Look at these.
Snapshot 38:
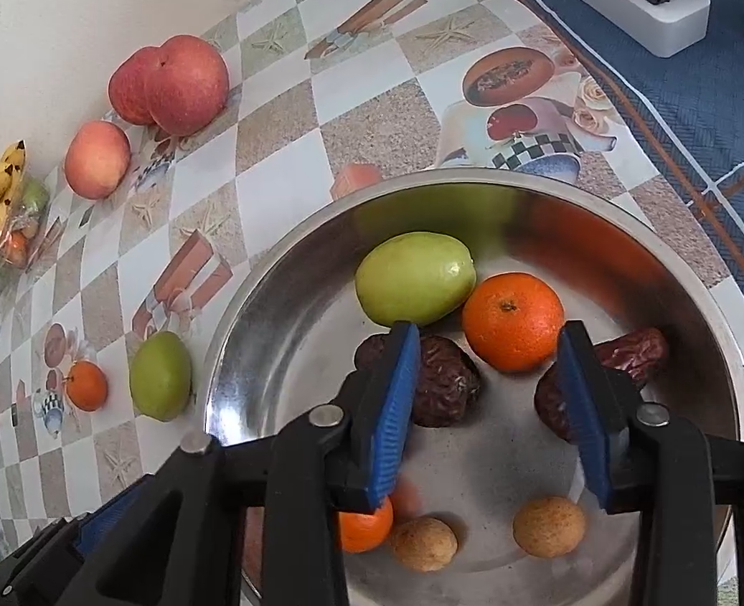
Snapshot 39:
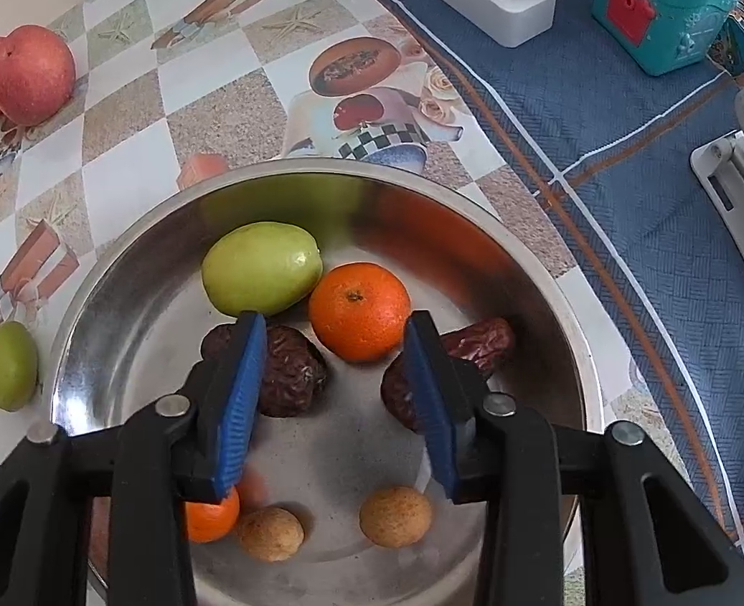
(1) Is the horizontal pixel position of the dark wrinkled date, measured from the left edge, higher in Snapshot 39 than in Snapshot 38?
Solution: no
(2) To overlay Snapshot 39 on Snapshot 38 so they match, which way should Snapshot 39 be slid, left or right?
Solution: right
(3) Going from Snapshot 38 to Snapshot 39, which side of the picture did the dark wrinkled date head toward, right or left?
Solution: left
